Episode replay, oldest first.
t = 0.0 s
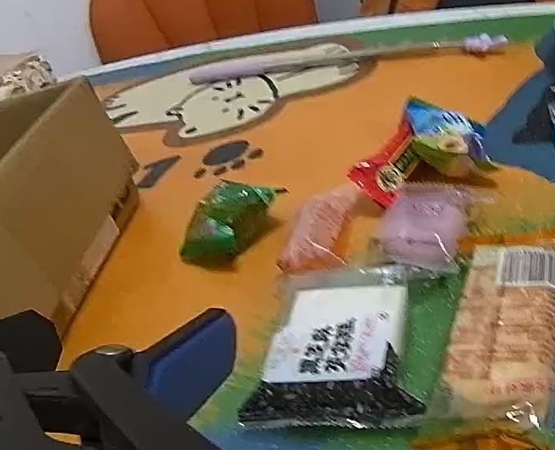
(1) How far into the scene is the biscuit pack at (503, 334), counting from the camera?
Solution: 19.4 centimetres
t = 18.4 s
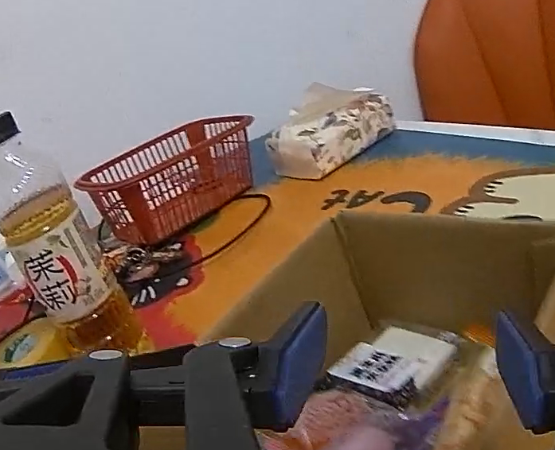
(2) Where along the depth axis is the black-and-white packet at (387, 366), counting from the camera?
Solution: 31.2 centimetres
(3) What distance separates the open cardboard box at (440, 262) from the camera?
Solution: 31.6 centimetres
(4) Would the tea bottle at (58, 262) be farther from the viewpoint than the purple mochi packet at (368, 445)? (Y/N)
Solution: Y
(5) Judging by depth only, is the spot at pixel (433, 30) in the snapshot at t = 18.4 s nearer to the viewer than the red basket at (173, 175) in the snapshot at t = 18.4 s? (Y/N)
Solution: N
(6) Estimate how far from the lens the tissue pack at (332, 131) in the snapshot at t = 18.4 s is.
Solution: 67.8 centimetres
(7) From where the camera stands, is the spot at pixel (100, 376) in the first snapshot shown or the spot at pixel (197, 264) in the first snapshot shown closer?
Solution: the spot at pixel (100, 376) in the first snapshot shown
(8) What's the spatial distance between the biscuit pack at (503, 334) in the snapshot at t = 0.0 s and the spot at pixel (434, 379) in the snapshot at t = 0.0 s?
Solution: 3.9 centimetres
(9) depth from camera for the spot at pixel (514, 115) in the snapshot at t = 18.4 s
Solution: 105.7 centimetres
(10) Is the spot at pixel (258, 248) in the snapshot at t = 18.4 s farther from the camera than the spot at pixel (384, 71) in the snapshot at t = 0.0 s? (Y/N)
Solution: Y
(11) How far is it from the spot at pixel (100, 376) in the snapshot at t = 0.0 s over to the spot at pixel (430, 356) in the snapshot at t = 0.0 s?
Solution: 17.1 centimetres
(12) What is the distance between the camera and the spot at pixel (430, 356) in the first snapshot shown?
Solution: 23.1 centimetres
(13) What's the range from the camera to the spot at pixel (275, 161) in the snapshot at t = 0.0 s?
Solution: 40.0 centimetres
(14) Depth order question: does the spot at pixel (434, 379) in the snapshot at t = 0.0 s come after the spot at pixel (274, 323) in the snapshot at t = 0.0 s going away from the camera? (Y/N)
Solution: N
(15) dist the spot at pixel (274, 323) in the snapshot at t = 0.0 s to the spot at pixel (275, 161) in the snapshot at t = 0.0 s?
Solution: 14.8 centimetres
